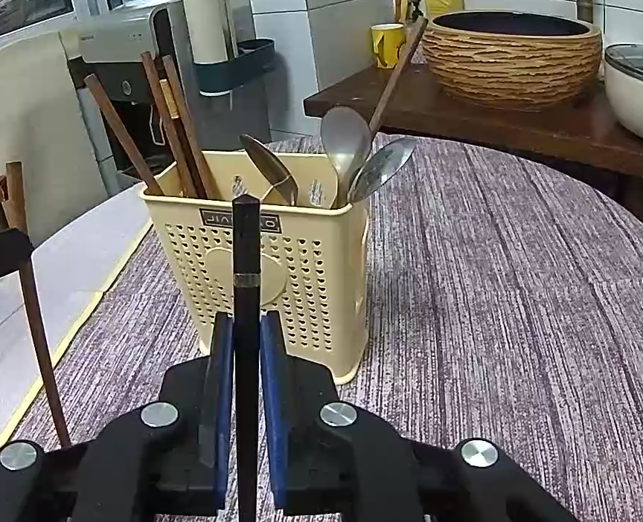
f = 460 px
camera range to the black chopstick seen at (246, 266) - 111 millimetres
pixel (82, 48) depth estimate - 891 millimetres
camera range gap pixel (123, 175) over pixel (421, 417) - 795 millimetres
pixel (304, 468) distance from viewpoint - 70 millimetres
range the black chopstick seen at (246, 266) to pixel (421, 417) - 244 millimetres
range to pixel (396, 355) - 358 millimetres
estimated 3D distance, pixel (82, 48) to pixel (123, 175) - 355 millimetres
